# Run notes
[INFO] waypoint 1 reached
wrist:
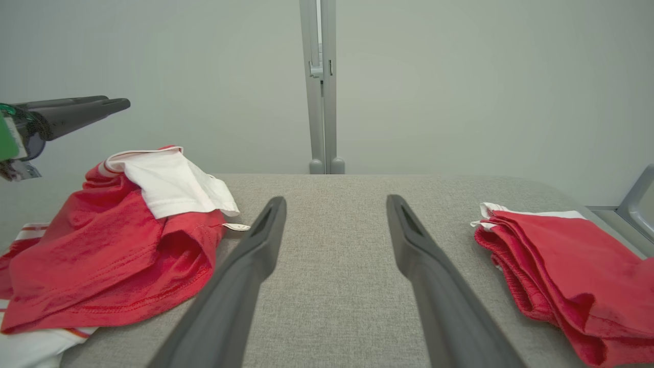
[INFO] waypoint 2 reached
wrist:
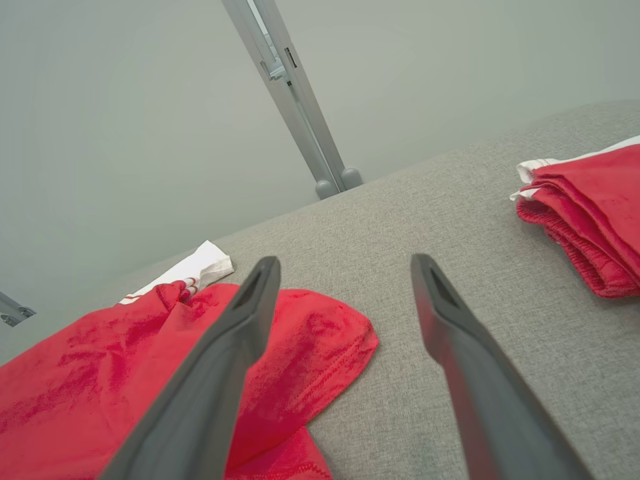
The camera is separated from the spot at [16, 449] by 27 cm.
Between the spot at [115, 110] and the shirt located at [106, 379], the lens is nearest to the shirt located at [106, 379].
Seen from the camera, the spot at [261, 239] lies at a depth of 41 cm.
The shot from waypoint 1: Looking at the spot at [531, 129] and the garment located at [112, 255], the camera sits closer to the garment located at [112, 255].
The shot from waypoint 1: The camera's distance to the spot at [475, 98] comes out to 54 cm.
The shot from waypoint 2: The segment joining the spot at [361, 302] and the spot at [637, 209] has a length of 19 cm.
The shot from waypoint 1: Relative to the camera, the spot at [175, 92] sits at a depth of 57 cm.
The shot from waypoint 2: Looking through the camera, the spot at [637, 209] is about 18 cm away.
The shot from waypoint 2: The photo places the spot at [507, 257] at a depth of 24 cm.
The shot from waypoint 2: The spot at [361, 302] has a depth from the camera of 26 cm.
